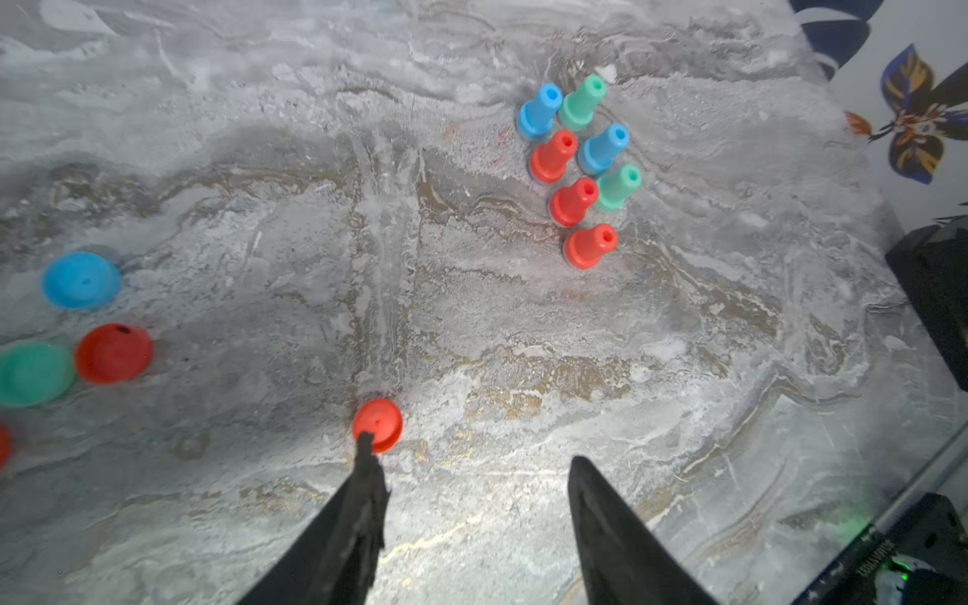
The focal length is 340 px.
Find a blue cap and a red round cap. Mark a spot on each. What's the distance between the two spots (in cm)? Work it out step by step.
Blue cap: pixel (82, 280), depth ~ 16.2 cm
Red round cap: pixel (112, 354), depth ~ 16.0 cm
Offset in the image plane ~ 3.6 cm
Depth offset = 16.2 - 16.0 = 0.2 cm
Straight-line distance = sqrt(offset in the image plane**2 + depth offset**2) = sqrt(3.6**2 + 0.2**2) = 3.6 cm
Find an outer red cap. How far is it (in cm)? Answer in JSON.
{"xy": [590, 244], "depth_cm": 21.6}
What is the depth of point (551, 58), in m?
0.269
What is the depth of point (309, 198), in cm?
20.2
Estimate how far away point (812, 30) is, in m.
0.408
